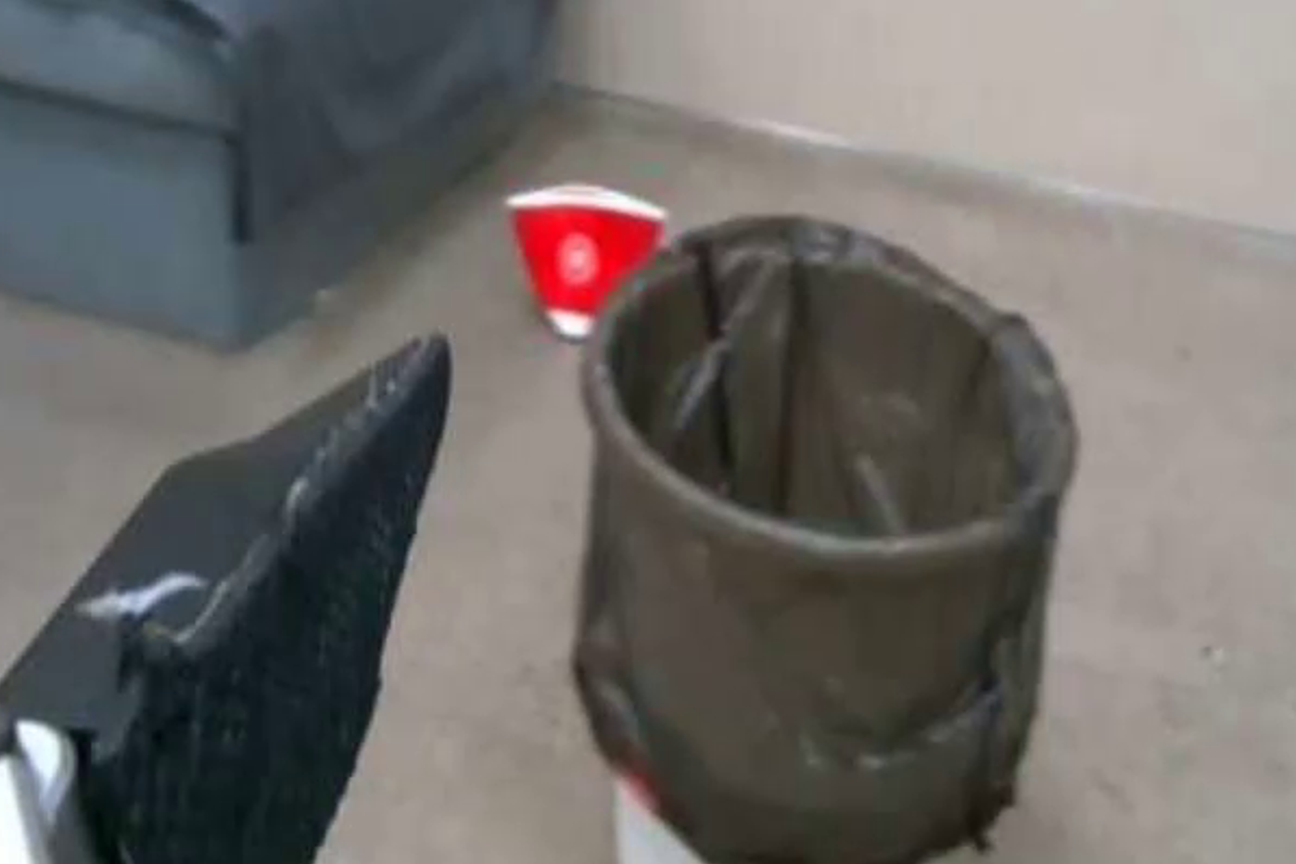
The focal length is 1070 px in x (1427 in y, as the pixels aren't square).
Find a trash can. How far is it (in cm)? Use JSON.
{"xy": [819, 604], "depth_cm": 44.6}
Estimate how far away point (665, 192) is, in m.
1.397
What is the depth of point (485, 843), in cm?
62.9
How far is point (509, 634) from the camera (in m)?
0.772
